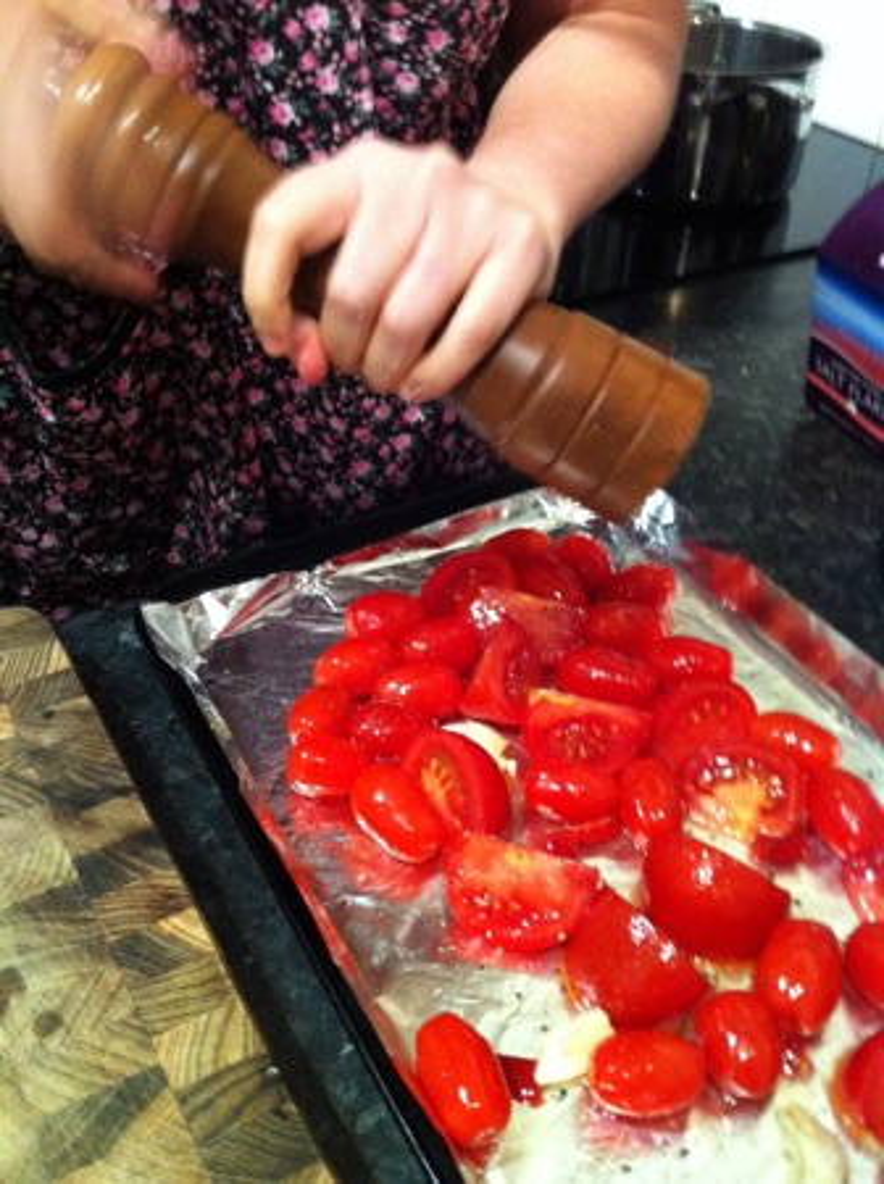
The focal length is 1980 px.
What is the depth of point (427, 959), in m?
0.82
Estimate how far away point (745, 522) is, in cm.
105.4
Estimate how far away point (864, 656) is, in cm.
95.0
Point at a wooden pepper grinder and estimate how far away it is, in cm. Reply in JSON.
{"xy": [516, 388], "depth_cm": 70.5}
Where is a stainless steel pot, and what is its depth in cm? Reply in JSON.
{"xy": [735, 117], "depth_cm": 127.1}
